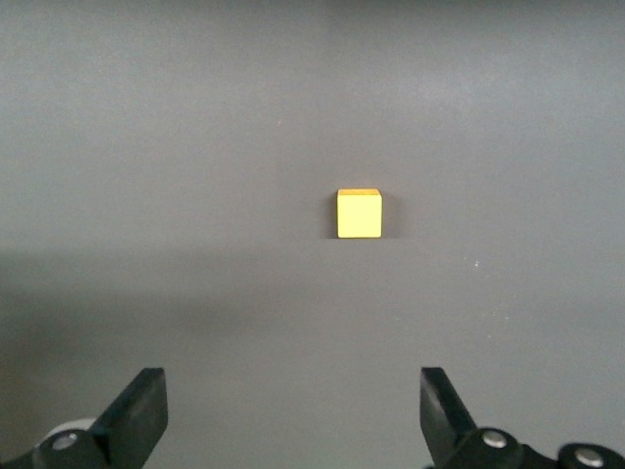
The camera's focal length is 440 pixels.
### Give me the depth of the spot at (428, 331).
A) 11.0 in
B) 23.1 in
B)

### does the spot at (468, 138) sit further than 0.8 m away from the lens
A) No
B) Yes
A)

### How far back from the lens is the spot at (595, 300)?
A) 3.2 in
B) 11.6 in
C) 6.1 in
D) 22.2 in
D)

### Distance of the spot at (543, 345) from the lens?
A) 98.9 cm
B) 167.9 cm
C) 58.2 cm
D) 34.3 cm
C)

